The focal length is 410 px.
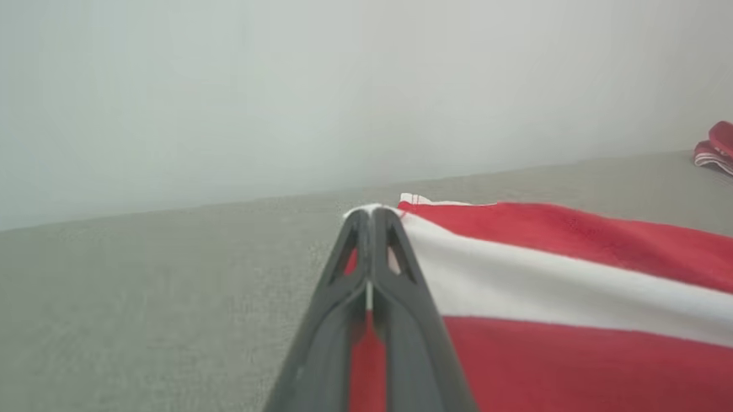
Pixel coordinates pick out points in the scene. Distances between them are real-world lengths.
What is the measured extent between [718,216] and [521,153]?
1.015 feet

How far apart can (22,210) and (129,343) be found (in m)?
0.37

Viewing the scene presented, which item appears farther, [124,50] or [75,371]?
[124,50]

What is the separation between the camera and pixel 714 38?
653mm

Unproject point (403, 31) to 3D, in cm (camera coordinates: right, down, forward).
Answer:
(4.8, -22.1, 51.8)

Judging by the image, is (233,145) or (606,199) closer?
(606,199)

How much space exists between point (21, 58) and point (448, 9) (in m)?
0.49

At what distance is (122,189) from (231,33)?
9.39 inches

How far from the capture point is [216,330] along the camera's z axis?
0.25 m

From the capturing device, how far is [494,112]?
0.61 metres

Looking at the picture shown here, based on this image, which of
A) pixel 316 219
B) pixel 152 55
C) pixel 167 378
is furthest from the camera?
pixel 152 55

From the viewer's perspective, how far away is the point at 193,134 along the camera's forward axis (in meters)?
0.50

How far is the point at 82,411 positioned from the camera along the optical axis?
20.7 centimetres

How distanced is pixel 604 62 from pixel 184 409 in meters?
0.70

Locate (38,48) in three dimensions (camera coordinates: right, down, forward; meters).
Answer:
(-0.344, -0.166, 0.411)

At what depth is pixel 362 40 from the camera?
509mm

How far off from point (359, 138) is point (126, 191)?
0.31 m

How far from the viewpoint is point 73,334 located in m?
0.25

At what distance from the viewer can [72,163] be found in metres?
0.47

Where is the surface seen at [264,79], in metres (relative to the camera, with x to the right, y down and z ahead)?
(-0.124, -0.155, 0.498)

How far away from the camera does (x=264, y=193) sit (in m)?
0.57

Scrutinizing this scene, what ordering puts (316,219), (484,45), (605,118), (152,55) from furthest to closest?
(605,118)
(484,45)
(152,55)
(316,219)

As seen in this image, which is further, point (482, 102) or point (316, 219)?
point (482, 102)
